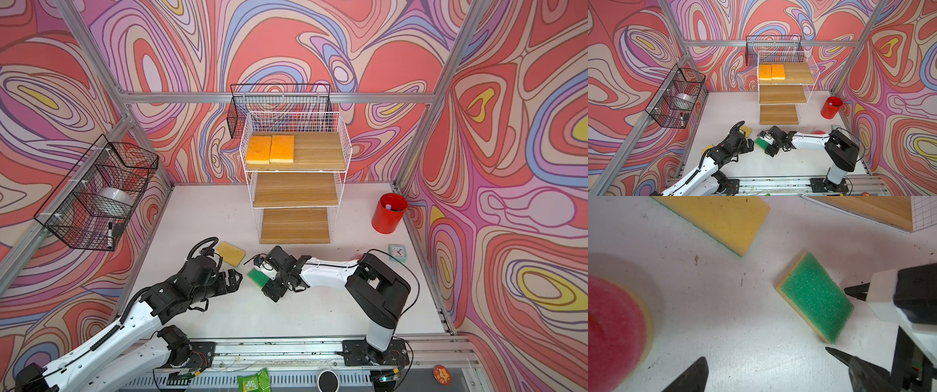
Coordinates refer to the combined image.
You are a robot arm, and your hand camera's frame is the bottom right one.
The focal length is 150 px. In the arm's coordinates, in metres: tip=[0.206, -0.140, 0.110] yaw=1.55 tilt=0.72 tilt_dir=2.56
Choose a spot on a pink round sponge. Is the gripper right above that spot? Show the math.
Pink round sponge: at (602, 335)
Going straight down, the gripper lands at: (744, 335)
Error right in the image ≈ -0.111 m
Error up in the image ≈ 0.016 m
Image right, in the arm's axes = (cos(yaw), sin(yaw)) = (cos(1.55), sin(1.55)) = (0.021, 1.000)
Image up, in the arm's axes = (-sin(yaw), cos(yaw)) = (-1.000, 0.021)
Move = error right · image right + error up · image up = -0.111 · (0.021, 1.000) + 0.016 · (-1.000, 0.021) = (-0.018, -0.111) m
Target = tip + move = (0.206, -0.140) + (-0.018, -0.111) = (0.188, -0.251) m
Distance to move = √((-0.018)² + (-0.111)²) = 0.112 m
Lined up (within 0.02 m)? 0.112 ≥ 0.02, so no
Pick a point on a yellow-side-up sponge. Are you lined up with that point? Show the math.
Yellow-side-up sponge: at (706, 201)
Going straight down, the gripper lands at: (744, 335)
Error right in the image ≈ -0.049 m
Error up in the image ≈ 0.139 m
Image right, in the arm's axes = (cos(yaw), sin(yaw)) = (cos(1.55), sin(1.55)) = (0.021, 1.000)
Image up, in the arm's axes = (-sin(yaw), cos(yaw)) = (-1.000, 0.021)
Move = error right · image right + error up · image up = -0.049 · (0.021, 1.000) + 0.139 · (-1.000, 0.021) = (-0.140, -0.046) m
Target = tip + move = (0.206, -0.140) + (-0.140, -0.046) = (0.066, -0.186) m
Distance to move = √((-0.140)² + (-0.046)²) = 0.147 m
Lined up (within 0.02 m)? 0.147 ≥ 0.02, so no
